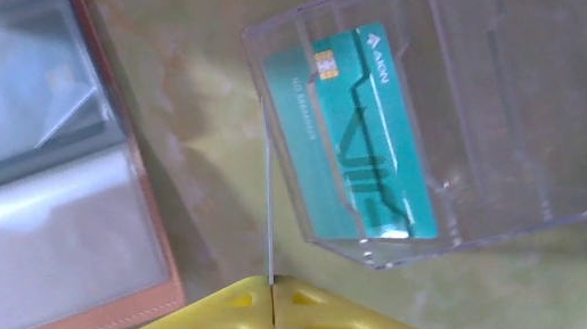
the teal credit card overall length:
3.3 inches.
